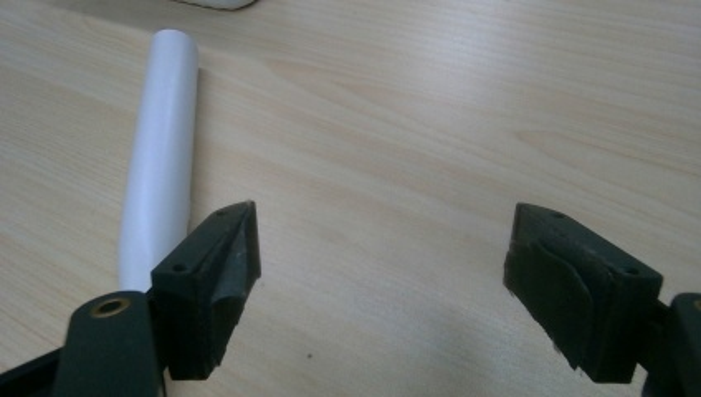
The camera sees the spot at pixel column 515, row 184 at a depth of 163 mm.
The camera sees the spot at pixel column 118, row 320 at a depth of 59 mm.
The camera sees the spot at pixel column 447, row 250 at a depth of 148 mm.
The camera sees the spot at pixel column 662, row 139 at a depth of 171 mm.
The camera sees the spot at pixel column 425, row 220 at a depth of 156 mm.
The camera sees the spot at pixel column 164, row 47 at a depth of 185 mm.
